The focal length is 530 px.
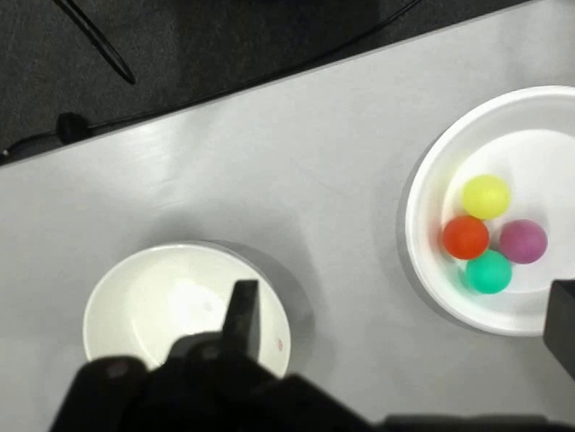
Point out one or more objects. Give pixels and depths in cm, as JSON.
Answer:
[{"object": "green ball", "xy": [488, 271], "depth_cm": 44.8}, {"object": "shallow white dish", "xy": [571, 169], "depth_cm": 46.5}, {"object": "red ball", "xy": [466, 238], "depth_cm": 44.9}, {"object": "purple ball", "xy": [524, 241], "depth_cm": 44.4}, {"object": "yellow ball", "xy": [486, 196], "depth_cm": 44.5}]

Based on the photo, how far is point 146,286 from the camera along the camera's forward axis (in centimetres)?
50.1

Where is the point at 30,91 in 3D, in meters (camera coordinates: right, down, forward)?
(-0.594, -0.287, 1.252)

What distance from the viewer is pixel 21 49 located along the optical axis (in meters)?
1.226

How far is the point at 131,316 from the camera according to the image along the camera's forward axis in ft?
1.637

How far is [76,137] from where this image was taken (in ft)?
4.029

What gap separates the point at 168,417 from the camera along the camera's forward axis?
11.2 centimetres

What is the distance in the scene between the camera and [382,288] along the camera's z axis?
510mm

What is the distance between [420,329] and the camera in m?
0.519

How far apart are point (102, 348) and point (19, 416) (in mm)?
184

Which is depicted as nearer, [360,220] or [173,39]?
[360,220]

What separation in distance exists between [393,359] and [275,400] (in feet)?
1.525

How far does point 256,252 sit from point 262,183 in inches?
2.65

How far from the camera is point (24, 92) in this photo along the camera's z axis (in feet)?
4.113

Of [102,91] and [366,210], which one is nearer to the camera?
[366,210]

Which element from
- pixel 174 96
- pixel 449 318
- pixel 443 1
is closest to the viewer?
pixel 449 318

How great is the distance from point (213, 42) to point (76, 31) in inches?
12.13

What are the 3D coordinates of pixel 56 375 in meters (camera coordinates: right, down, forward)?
(-0.240, 0.166, 0.555)
